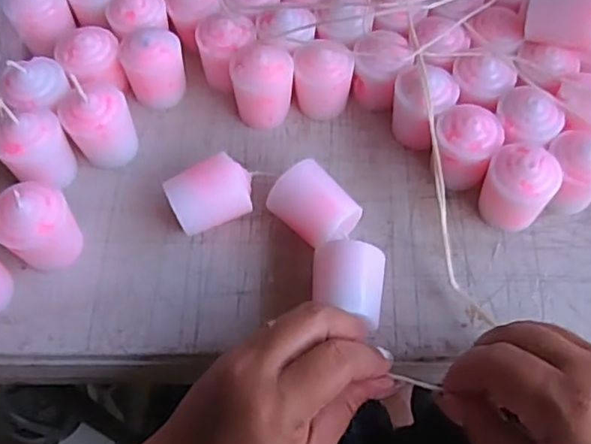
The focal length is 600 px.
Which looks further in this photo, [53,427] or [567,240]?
[53,427]

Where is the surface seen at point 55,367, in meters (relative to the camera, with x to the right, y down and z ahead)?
(-0.130, 0.079, 0.333)

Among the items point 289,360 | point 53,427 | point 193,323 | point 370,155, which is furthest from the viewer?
point 53,427

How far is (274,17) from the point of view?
37.7 centimetres

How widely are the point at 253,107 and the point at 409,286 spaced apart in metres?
0.14

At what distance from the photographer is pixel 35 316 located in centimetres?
33.1

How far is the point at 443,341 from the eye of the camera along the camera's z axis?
324 mm

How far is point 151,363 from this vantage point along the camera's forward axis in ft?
1.08

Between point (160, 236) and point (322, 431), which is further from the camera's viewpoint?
point (160, 236)

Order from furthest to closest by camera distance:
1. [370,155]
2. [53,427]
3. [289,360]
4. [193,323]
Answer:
1. [53,427]
2. [370,155]
3. [193,323]
4. [289,360]

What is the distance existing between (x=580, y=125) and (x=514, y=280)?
0.319 feet

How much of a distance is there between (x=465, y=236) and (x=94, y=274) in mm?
214

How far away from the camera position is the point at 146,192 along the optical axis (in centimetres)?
36.8

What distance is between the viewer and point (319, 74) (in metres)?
0.36

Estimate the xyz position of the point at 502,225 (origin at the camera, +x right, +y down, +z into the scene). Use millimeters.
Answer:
(122, 2, 350)

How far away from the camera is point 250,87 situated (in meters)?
0.36

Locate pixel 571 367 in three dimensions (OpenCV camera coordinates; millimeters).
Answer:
(108, 57, 231)

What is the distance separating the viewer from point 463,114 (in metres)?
0.34

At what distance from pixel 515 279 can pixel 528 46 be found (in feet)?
0.48

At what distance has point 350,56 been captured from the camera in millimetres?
369

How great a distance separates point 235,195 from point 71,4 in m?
0.19

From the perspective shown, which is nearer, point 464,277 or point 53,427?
point 464,277
